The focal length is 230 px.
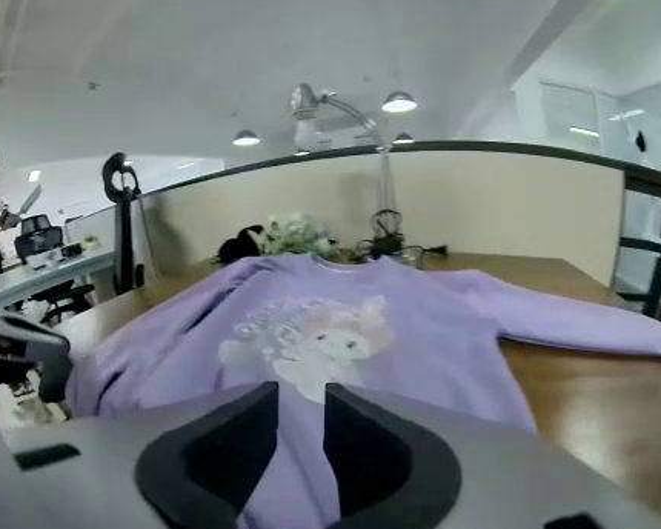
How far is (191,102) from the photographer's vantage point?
3401 mm

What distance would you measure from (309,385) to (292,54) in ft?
14.91

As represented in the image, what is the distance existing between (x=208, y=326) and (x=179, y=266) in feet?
2.82

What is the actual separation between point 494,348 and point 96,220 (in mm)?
2085

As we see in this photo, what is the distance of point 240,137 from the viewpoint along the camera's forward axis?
4360mm

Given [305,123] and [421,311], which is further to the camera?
[305,123]

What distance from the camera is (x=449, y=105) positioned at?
3563 mm

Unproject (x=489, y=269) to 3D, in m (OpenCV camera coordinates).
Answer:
(0.330, 0.010, 0.438)

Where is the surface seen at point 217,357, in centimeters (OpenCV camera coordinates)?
(-11.6, 9.7, 21.3)

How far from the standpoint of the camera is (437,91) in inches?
135.10

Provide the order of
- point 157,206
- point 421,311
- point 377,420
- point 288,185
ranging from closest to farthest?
point 377,420 → point 421,311 → point 288,185 → point 157,206

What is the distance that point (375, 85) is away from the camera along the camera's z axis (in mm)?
3698

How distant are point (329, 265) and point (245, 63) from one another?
443.8 cm

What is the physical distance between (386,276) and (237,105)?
5.23 m

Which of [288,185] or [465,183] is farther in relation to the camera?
[288,185]

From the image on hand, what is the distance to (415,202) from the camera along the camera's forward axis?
56.4 cm

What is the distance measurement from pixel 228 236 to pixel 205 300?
53.2 cm

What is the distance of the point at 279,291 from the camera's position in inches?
14.37

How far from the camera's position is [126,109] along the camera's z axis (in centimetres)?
247.4

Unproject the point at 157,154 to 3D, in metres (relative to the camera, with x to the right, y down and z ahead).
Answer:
(-3.346, -2.218, 3.587)

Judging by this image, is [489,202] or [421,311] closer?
[421,311]

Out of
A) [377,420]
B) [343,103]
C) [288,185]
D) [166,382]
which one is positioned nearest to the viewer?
[377,420]

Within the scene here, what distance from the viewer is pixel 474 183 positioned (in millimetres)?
508
